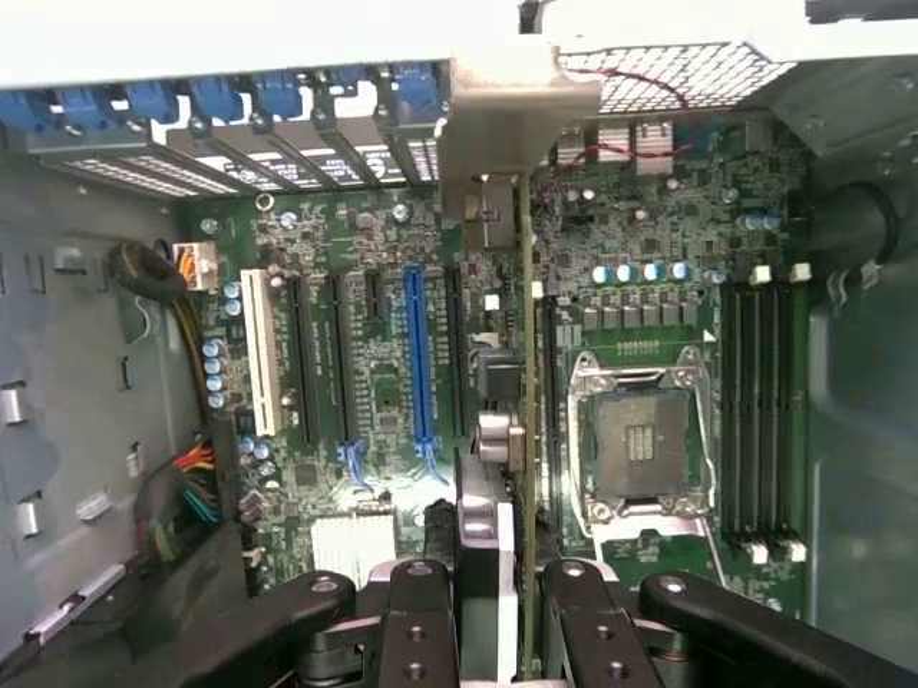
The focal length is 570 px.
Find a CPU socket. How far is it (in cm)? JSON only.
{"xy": [639, 446], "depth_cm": 30.3}
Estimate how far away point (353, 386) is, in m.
0.301
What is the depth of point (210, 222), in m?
0.292
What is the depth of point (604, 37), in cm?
14.0
